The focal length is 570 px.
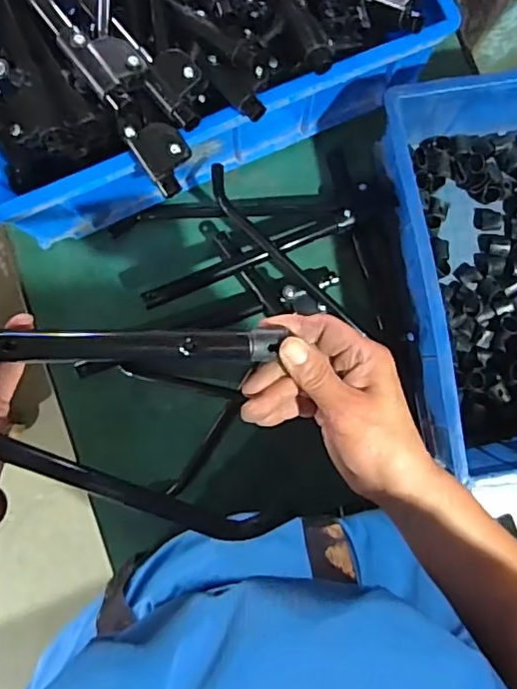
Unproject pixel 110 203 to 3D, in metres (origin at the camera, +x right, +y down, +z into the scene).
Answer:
(-0.164, -0.166, 0.666)

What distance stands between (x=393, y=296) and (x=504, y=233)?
0.165 metres

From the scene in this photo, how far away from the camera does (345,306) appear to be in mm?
698

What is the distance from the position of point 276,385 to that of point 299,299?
31.8cm

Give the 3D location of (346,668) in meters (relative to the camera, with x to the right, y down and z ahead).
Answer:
(0.049, 0.168, 0.310)

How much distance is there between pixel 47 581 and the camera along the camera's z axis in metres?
1.451

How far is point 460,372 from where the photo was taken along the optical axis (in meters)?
0.639

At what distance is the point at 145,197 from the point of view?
2.198ft

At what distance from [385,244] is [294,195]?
0.426ft

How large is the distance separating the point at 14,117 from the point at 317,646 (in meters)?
0.482

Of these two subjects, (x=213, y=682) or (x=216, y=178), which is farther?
(x=216, y=178)

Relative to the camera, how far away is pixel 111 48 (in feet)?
1.528

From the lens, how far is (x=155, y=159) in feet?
1.725

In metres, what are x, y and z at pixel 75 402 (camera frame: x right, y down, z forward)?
(-0.201, 0.060, 0.682)

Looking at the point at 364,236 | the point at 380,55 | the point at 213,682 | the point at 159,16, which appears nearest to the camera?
the point at 213,682

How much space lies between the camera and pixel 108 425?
0.687m

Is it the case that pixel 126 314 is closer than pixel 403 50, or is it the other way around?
pixel 403 50

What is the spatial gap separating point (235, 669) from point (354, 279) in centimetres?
48.1

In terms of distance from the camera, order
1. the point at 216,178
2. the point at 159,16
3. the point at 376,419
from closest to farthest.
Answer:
the point at 376,419 → the point at 159,16 → the point at 216,178

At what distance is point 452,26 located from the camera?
1.826ft

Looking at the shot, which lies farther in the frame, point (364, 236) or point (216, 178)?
point (364, 236)

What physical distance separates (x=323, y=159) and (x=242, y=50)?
0.232m

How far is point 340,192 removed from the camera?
2.254 feet
